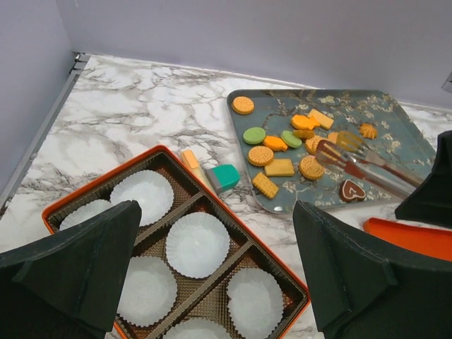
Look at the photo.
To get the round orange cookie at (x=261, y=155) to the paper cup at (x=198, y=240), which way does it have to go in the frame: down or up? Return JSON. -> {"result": "down"}
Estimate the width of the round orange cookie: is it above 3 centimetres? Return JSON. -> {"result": true}
